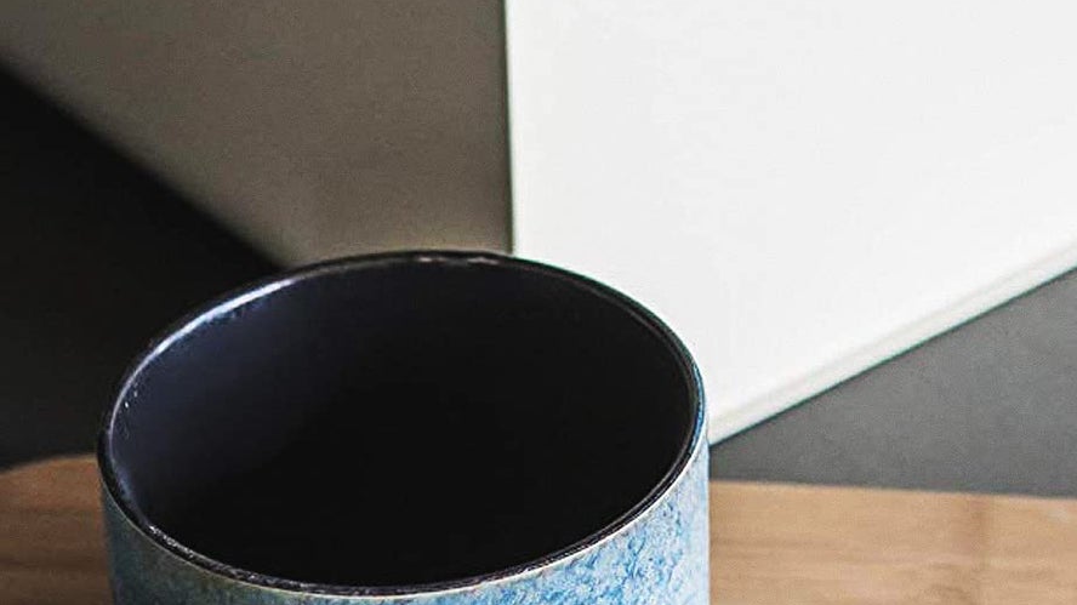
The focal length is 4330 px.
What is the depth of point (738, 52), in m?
0.74
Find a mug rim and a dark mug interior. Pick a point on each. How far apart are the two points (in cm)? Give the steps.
Mug rim: pixel (375, 264), depth: about 67.3 cm
Dark mug interior: pixel (404, 420), depth: about 68.4 cm
Gap in the image plane: about 2.4 cm
Depth gap = 68.4 - 67.3 = 1.1 cm
Distance = sqrt(gap in the image plane^2 + depth gap^2) = sqrt(2.4^2 + 1.1^2) = 2.6 cm
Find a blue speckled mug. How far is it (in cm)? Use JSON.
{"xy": [397, 593], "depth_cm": 60.3}
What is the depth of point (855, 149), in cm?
77.4
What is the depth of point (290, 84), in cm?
76.6
